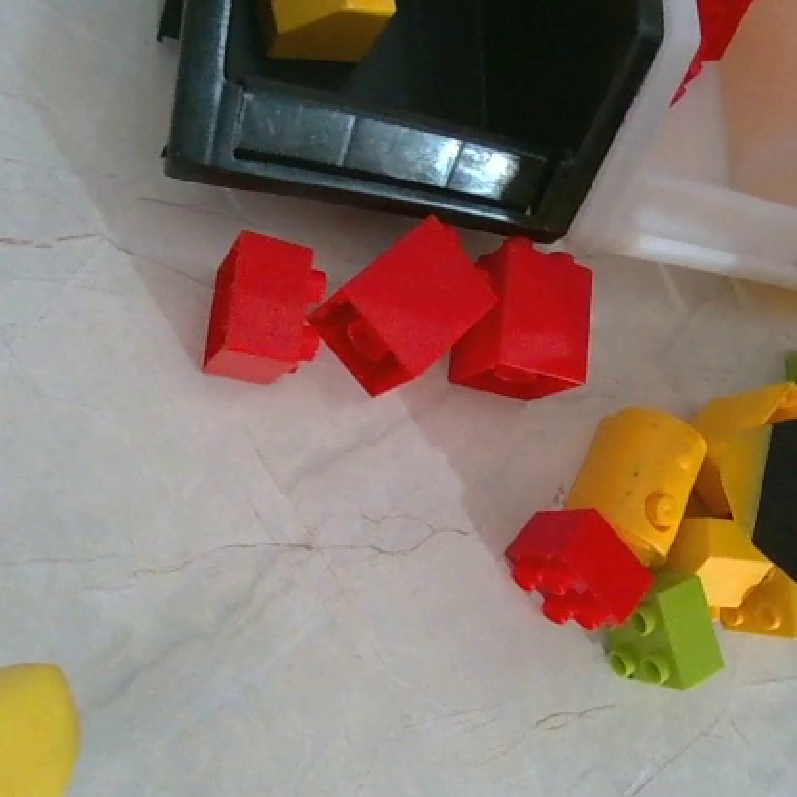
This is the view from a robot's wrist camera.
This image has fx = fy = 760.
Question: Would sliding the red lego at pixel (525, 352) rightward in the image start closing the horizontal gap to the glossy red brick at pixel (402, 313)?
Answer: No

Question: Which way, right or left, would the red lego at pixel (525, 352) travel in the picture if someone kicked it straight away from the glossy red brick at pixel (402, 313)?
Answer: Right

